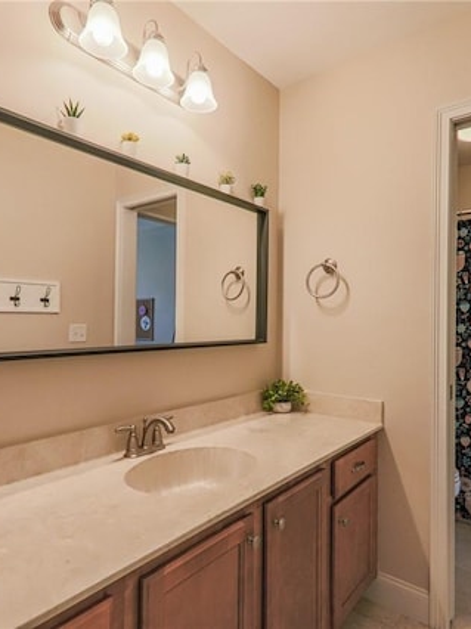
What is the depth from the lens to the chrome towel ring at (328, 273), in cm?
201.0
